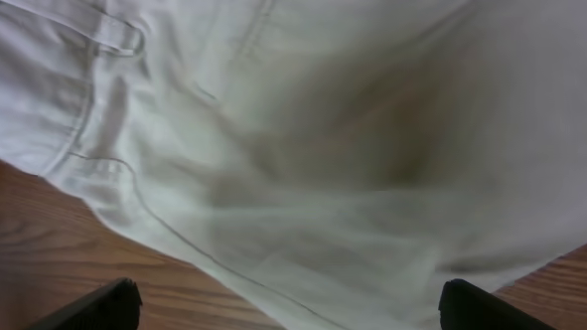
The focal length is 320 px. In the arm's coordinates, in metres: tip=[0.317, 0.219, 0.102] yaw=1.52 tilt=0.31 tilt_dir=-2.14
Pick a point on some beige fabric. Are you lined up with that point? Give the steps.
Beige fabric: at (346, 148)
Going straight down, the gripper lands at: (338, 188)
Error right in the image ~ 0.004 m
Error up in the image ~ 0.024 m
Image right, in the arm's axes = (cos(yaw), sin(yaw)) = (cos(1.52), sin(1.52)) = (0.051, 0.999)
Image up, in the arm's axes = (-sin(yaw), cos(yaw)) = (-0.999, 0.051)
Move = error right * image right + error up * image up = 0.004 * (0.051, 0.999) + 0.024 * (-0.999, 0.051) = (-0.024, 0.005) m
Goal = tip + move = (0.317, 0.219) + (-0.024, 0.005) = (0.293, 0.224) m
Distance to move = sqrt((-0.024)**2 + 0.005**2) = 0.025 m
Lined up (within 0.02 m)? 0.025 >= 0.02, so no
